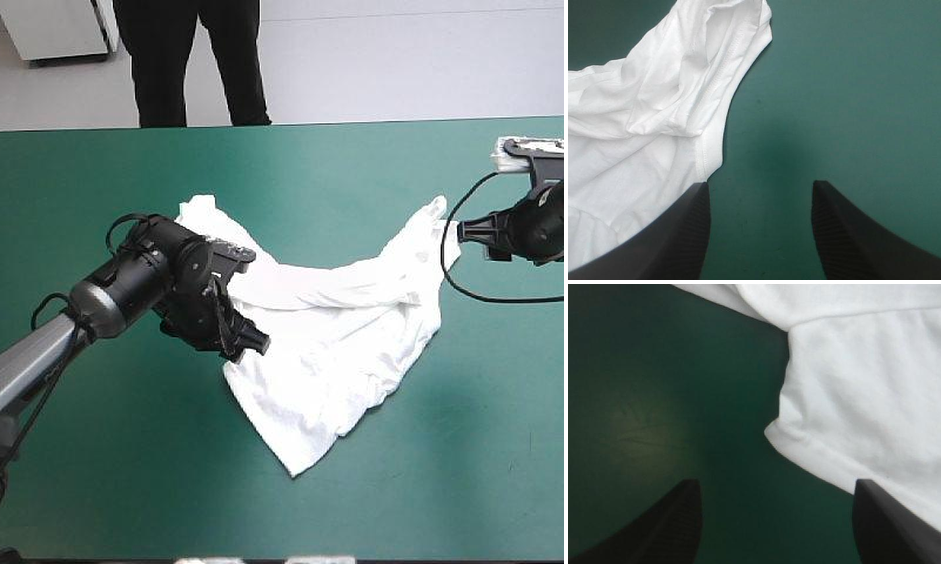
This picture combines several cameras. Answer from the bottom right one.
How far left/right must the TCP travel to sit in line with the white T-shirt located at [885, 394] in cm?
6.5 cm to the right
How far left/right must the TCP travel to sit in line with the teal-green cover located at [667, 407] in cm?
6.7 cm to the left
remaining fingertip advance to the teal-green cover located at [667, 407] in cm?
8.8 cm
How far must you still advance to be level with the white T-shirt located at [885, 394] in cm?
8.7 cm
How far up or down in the gripper frame must the TCP shift to be aligned with the white T-shirt located at [885, 394] in cm?
1.5 cm up
In the wrist camera's image, what's the vertical gap between the teal-green cover located at [667, 407] and the gripper's pointing direction in cm?
0.7 cm up
